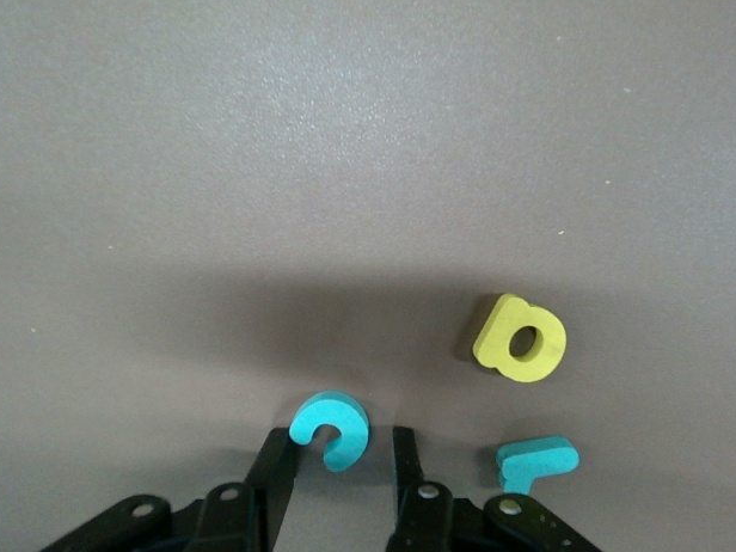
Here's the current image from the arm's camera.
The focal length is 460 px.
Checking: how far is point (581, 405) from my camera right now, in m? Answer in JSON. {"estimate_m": 0.154}
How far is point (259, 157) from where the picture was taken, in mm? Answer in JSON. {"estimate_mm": 141}
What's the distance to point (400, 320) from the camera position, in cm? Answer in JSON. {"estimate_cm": 14.9}
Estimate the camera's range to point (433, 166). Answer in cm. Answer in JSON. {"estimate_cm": 14.2}
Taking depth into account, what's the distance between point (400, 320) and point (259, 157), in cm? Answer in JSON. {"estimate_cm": 6.7}
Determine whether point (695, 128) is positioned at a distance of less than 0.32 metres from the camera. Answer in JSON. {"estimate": true}
